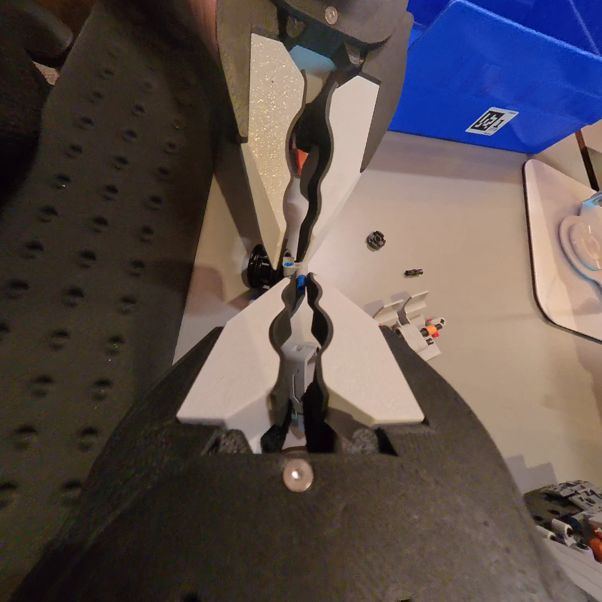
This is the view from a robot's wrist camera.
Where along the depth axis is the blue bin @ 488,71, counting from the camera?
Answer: 8.3 inches
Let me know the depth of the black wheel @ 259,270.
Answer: 6.0 inches
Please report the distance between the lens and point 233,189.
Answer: 7.7 inches
